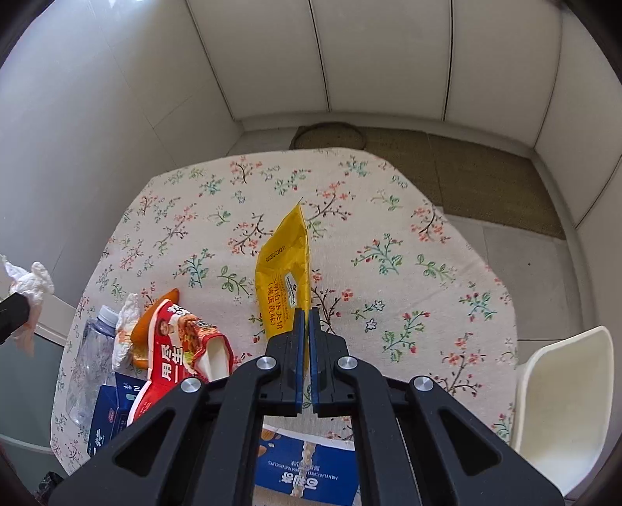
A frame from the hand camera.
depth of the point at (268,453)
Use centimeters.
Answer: 13.5 centimeters.
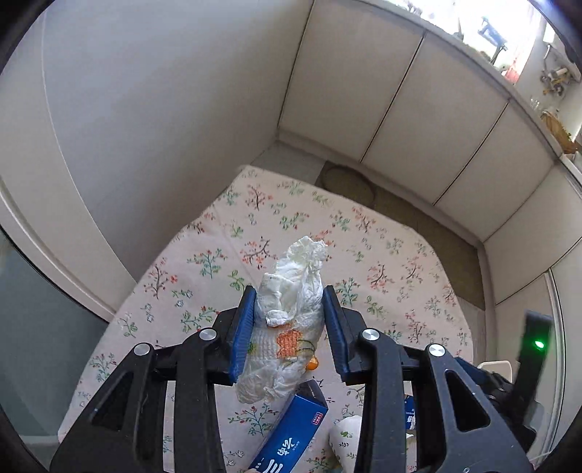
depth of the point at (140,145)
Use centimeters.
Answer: 30.2 centimeters.
